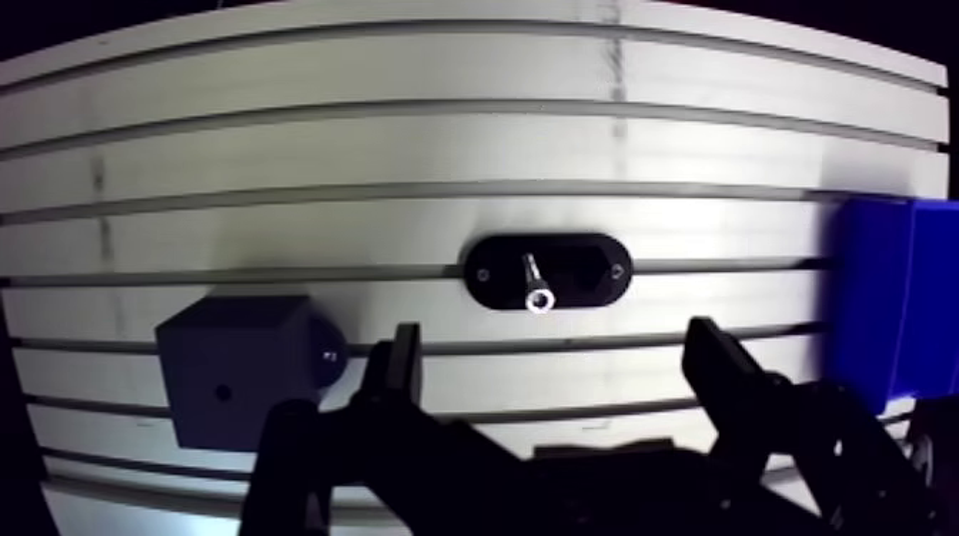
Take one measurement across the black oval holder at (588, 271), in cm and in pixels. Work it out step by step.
Real size: about 10.5 cm
Edge pixels: (461, 273), (632, 270)
Size in the image = sqrt((632 - 461)^2 + (273 - 270)^2) = 171 px
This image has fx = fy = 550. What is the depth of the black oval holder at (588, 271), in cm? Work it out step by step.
Depth = focal length * real size / size in the image = 550 * 10.5 / 171 = 33.8 cm
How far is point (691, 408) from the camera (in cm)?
36.2
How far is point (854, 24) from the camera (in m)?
0.31
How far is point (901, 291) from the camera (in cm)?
27.5
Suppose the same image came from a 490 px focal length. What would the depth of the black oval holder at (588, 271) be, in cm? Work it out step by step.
Depth = focal length * real size / size in the image = 490 * 10.5 / 171 = 30.1 cm
